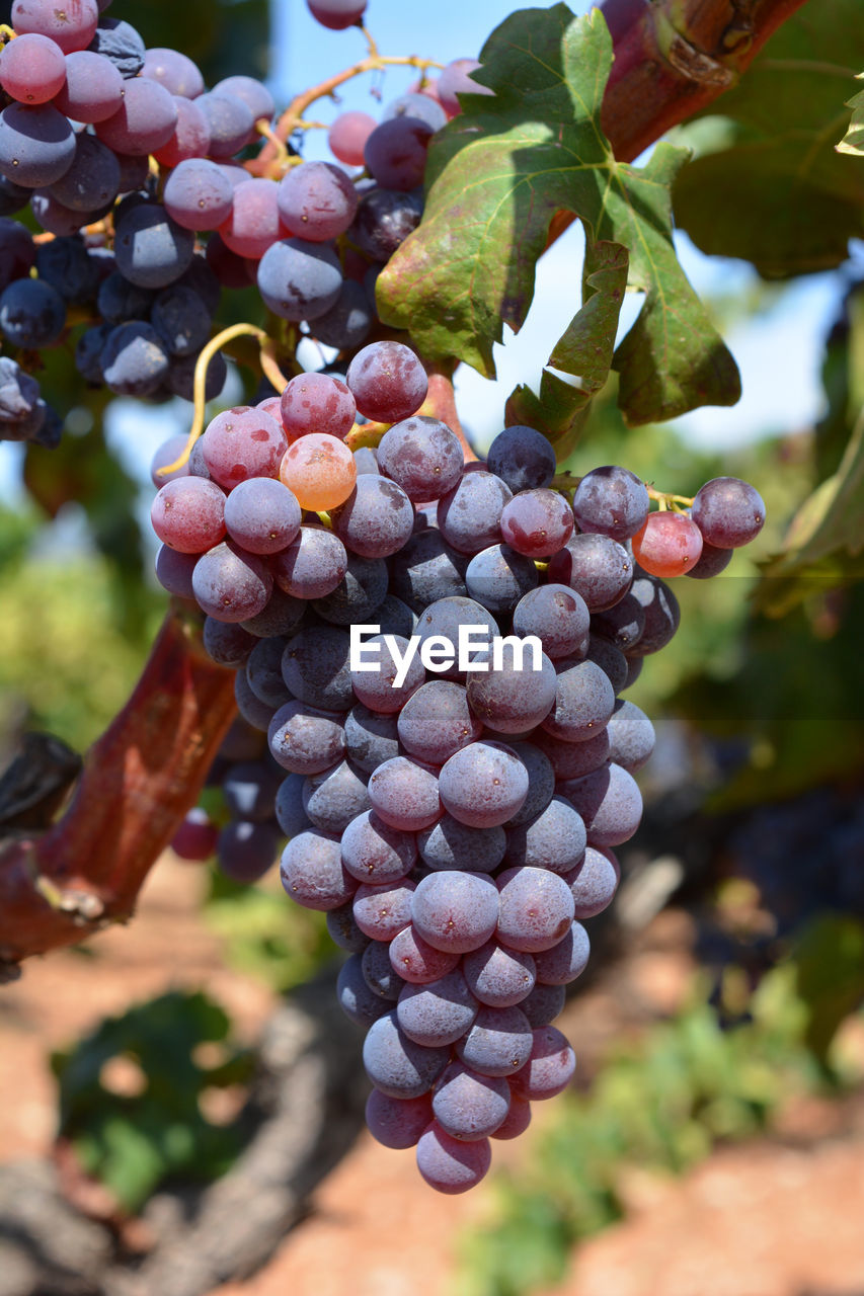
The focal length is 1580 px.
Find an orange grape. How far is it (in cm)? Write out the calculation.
Location: (319, 471)
Edge pixels: (303, 437), (335, 507)
Size in the image = √((335 − 303)² + (507 − 437)²) = 77 px
Physical size ≈ 1.6 cm
Distance = focal length × physical size ÷ size in the image = 1580 × 1.6 ÷ 77 = 32.8 cm
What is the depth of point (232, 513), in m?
0.323
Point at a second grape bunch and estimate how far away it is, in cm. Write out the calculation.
Location: (439, 731)
Edge pixels: (387, 342), (484, 1171)
Size in the image = √((484 − 387)² + (1171 − 342)²) = 835 px
Physical size ≈ 17.8 cm
Distance = focal length × physical size ÷ size in the image = 1580 × 17.8 ÷ 835 = 33.7 cm
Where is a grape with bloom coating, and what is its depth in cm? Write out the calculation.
Location: (483, 785)
Edge pixels: (444, 804), (523, 764)
Size in the image = √((523 − 444)² + (804 − 764)²) = 89 px
Physical size ≈ 1.8 cm
Distance = focal length × physical size ÷ size in the image = 1580 × 1.8 ÷ 89 = 32.0 cm
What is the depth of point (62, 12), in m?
0.353
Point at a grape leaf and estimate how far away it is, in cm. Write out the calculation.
Location: (522, 203)
Edge pixels: (483, 51), (642, 420)
Size in the image = √((642 − 483)² + (420 − 51)²) = 402 px
Physical size ≈ 9.5 cm
Distance = focal length × physical size ÷ size in the image = 1580 × 9.5 ÷ 402 = 37.3 cm
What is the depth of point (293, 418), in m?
0.337
